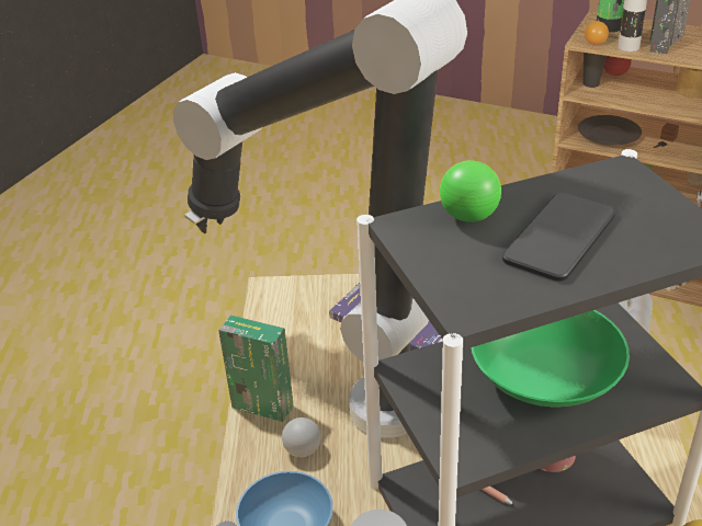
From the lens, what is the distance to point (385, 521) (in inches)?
42.97

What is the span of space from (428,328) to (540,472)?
1.127ft

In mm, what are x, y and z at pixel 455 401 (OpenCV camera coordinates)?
(102, 135, 869)

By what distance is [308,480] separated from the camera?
1236mm

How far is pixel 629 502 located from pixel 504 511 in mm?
170

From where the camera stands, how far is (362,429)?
1.34 metres

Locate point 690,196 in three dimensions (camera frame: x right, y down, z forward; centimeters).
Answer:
(105.4, -20.6, 276.0)

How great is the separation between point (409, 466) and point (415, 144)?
0.48 meters

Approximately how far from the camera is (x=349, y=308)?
155.7 cm

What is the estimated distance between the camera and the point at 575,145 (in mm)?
2728

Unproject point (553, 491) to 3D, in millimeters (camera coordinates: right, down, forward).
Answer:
(277, 313, 1222)

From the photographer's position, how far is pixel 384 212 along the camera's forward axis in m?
1.11

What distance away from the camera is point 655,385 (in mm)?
1074

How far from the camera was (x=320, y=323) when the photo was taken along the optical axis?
5.093ft

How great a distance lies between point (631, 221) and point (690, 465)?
0.35 m

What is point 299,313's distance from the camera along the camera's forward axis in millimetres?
1576

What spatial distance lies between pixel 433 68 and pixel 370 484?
1.973ft

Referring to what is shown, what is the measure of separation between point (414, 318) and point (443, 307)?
0.38 m
